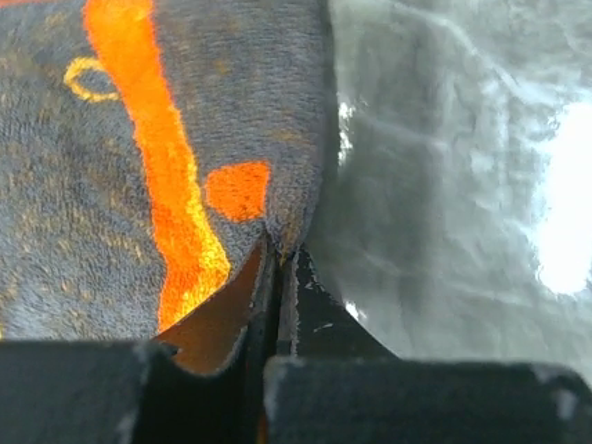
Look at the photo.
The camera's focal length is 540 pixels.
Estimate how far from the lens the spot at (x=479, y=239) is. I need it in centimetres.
14.2 centimetres

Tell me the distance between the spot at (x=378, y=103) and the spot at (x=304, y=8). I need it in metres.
0.030 metres

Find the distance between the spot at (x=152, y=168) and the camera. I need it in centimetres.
15.4 centimetres

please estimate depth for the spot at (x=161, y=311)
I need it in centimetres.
16.5 centimetres

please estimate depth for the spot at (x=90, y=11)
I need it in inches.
5.7 inches

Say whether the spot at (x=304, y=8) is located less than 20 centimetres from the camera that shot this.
yep

